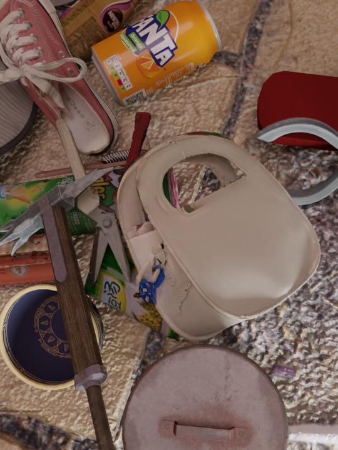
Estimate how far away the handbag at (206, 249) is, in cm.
59.0
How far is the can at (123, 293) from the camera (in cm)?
63.2
